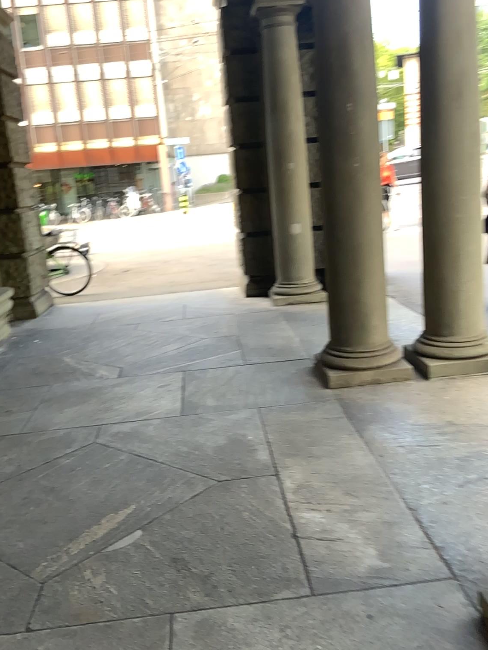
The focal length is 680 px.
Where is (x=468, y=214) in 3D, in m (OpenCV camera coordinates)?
(1.52, -0.75, 4.60)

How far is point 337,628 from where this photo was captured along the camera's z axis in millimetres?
2206

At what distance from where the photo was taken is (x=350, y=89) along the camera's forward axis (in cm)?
429

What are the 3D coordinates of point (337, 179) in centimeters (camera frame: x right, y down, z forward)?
(60, -95, 441)

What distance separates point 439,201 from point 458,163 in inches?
10.9

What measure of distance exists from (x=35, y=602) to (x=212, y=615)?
2.16ft

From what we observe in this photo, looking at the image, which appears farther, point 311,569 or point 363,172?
point 363,172

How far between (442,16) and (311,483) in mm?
3023

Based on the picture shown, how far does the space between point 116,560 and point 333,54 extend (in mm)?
3185

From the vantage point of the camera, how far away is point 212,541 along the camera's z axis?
2.78 meters

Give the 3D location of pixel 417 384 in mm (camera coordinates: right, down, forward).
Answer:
(1139, 390, 4488)

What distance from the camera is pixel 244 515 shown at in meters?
2.96

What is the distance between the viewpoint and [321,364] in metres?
4.64

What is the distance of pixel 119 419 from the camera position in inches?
168

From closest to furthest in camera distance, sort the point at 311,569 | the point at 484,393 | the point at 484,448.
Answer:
the point at 311,569, the point at 484,448, the point at 484,393

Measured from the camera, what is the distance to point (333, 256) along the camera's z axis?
4.57 m

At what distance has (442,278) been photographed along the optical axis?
4643 mm

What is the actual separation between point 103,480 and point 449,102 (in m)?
3.16

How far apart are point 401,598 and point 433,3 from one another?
3547mm

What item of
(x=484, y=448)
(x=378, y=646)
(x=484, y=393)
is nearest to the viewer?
(x=378, y=646)

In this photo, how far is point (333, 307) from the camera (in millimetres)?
4665

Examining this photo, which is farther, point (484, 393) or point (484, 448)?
point (484, 393)

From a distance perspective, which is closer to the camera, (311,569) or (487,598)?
(487,598)
